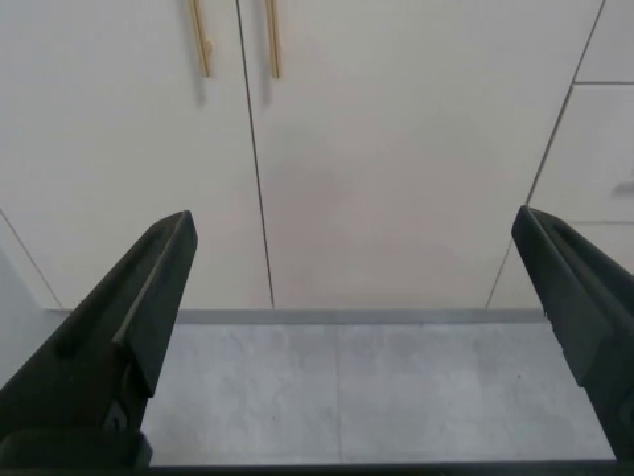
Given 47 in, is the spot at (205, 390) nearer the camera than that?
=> Yes
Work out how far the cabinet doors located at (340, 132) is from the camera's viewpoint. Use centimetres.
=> From the viewpoint of this photo, the cabinet doors located at (340, 132) is 55.6 cm away.
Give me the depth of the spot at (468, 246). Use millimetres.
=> The spot at (468, 246) has a depth from the camera of 695 mm.
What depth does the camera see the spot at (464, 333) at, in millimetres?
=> The distance from the camera to the spot at (464, 333) is 846 mm.
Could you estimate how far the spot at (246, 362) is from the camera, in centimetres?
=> From the lens, the spot at (246, 362) is about 82.1 cm away.
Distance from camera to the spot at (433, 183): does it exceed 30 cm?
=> Yes
